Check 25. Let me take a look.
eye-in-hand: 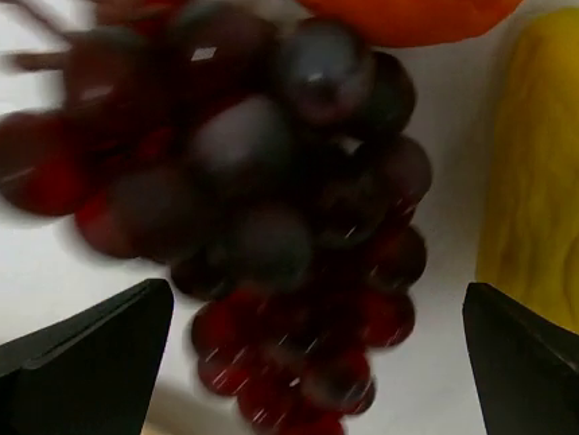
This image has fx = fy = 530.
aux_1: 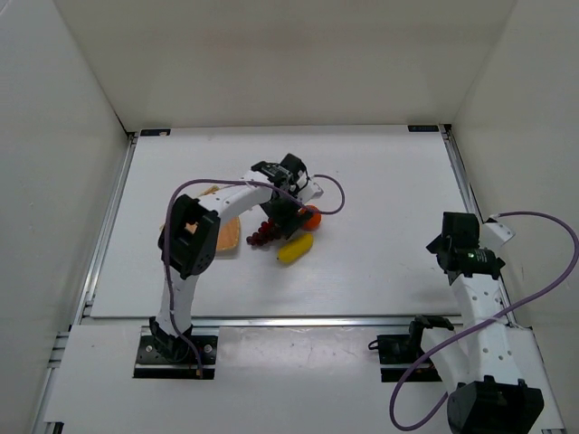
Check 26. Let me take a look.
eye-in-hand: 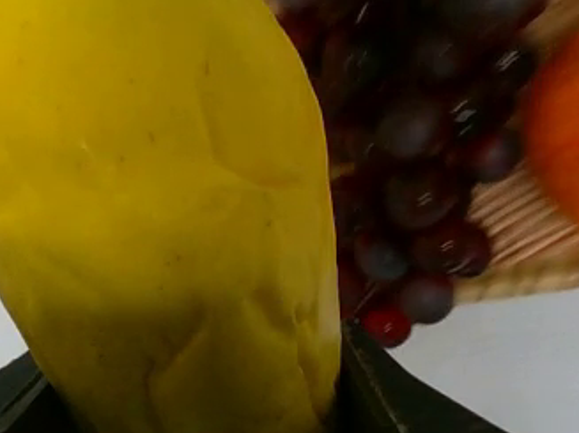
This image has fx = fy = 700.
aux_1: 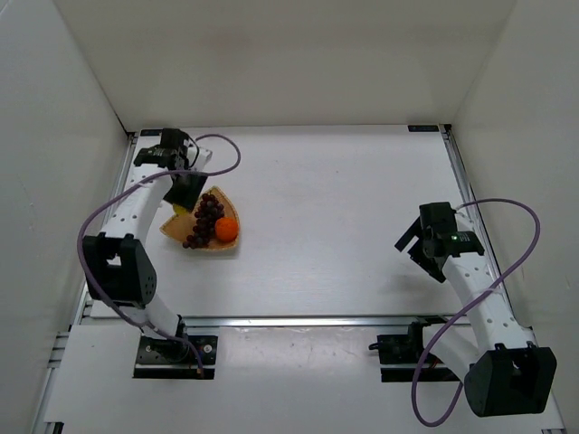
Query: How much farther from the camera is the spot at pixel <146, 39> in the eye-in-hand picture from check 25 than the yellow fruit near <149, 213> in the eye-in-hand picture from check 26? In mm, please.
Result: 26 mm.
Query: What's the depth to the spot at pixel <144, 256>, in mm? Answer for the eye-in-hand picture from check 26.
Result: 81 mm.
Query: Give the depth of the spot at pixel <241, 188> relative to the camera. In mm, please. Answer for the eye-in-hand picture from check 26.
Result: 84 mm.
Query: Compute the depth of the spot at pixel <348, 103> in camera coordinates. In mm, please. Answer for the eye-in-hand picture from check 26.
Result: 212 mm.
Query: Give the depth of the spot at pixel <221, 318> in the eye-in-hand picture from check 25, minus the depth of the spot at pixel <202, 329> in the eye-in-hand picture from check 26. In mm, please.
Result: 55 mm.
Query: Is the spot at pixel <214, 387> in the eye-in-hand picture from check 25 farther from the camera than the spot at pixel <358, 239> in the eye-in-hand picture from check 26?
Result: No.
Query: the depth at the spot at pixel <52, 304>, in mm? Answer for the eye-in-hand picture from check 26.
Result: 86 mm.
